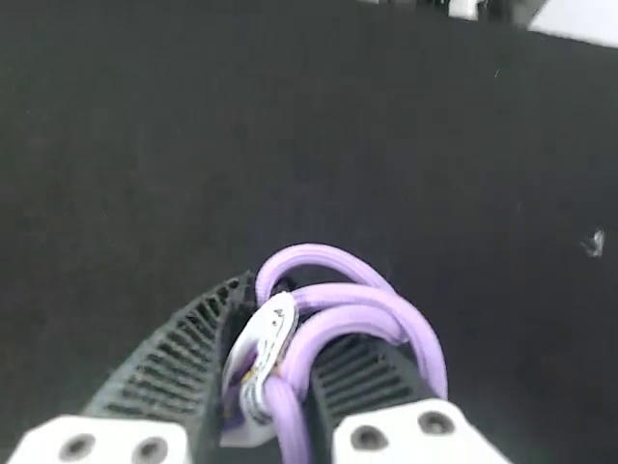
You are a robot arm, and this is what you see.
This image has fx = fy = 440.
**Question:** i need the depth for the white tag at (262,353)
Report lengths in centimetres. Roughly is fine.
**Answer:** 10 centimetres.

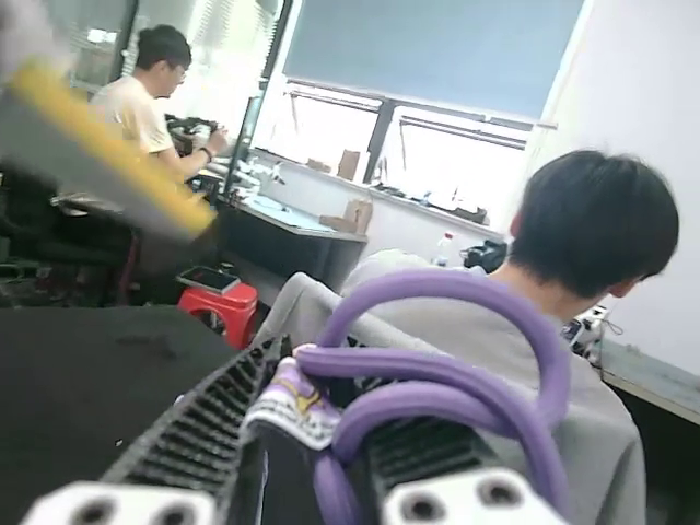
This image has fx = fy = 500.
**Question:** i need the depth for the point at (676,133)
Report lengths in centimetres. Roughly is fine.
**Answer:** 199 centimetres.

